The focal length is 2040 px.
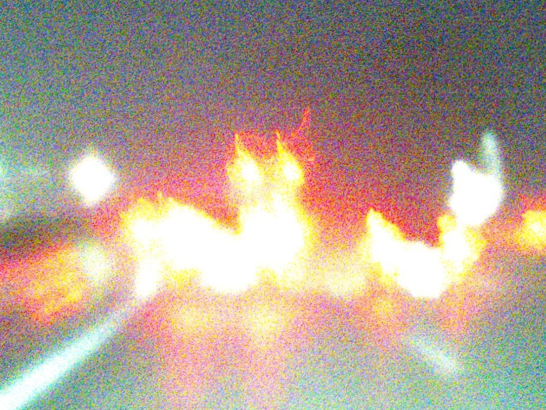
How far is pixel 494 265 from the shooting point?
37084 mm

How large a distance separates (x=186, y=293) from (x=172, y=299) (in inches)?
10.0

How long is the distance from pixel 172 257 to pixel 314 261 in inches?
90.6

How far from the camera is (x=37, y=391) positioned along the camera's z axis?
689 inches

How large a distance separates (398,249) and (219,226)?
17.6 ft

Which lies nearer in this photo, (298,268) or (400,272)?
(298,268)

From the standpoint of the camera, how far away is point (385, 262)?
3726cm

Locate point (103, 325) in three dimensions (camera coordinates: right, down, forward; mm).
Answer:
(-2092, 1480, 25314)

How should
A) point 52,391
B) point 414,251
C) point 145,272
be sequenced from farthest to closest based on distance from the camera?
1. point 414,251
2. point 145,272
3. point 52,391

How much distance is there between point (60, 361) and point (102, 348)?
2.84m

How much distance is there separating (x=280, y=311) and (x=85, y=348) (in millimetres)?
10918

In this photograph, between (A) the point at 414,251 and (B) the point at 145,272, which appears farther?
(A) the point at 414,251

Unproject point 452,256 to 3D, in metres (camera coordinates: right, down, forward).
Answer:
(3.27, 0.93, 37.17)

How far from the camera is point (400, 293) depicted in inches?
1458

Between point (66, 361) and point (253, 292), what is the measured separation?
1235 centimetres

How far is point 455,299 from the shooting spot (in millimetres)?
37018

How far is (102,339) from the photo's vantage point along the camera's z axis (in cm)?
2347

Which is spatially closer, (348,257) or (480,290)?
(348,257)

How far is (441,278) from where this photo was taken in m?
37.0

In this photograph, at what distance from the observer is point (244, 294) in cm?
3279

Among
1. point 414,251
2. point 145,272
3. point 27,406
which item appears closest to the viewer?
point 27,406

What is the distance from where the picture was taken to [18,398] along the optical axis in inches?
649

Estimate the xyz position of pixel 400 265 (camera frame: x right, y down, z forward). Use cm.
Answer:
(232, 108, 3711)
